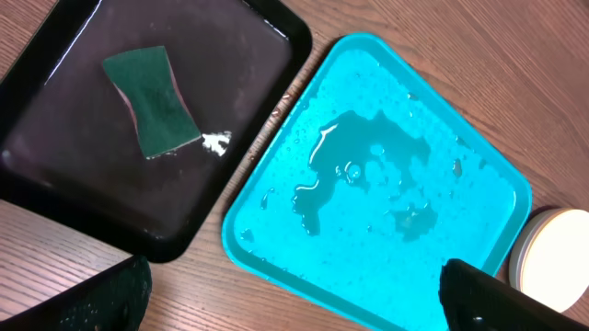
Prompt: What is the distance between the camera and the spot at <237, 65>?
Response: 31.0cm from the camera.

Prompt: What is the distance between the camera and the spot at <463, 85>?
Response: 41.1cm from the camera.

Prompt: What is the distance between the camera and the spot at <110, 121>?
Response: 27.9cm from the camera.

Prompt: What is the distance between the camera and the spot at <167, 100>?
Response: 26.8cm from the camera.

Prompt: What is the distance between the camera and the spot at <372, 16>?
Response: 35.4cm from the camera.

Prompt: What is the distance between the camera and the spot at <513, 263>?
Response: 47.0cm from the camera.

